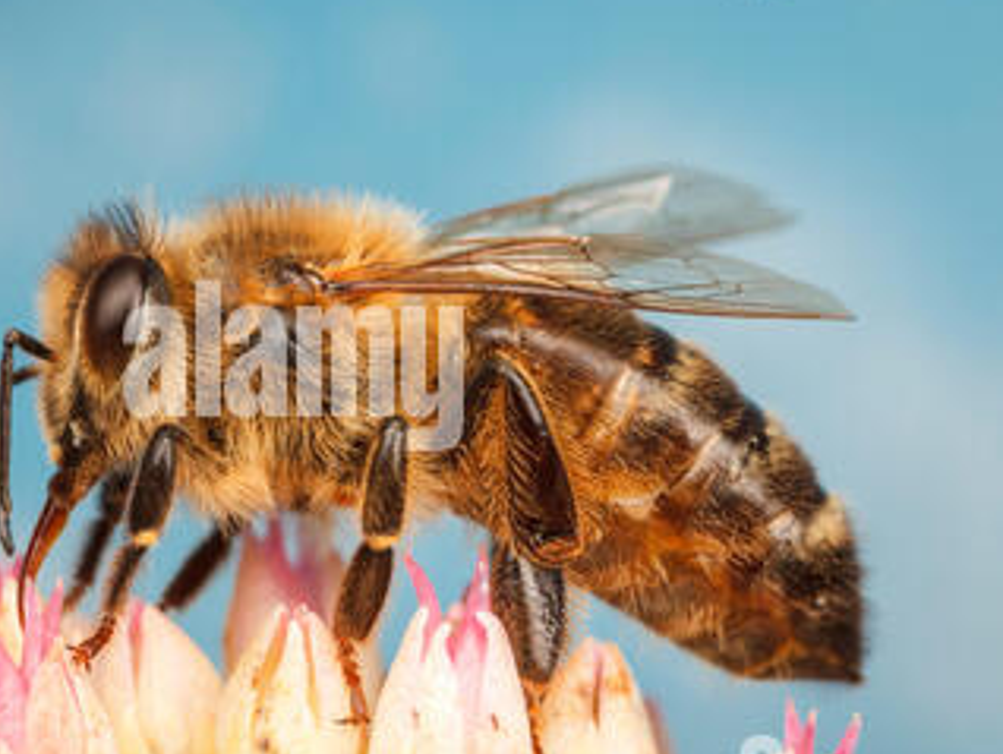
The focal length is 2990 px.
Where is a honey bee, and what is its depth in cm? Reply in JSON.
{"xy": [537, 414], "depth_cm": 4.4}
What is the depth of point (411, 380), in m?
0.045
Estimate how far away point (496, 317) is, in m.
0.046
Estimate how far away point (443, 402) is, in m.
0.045
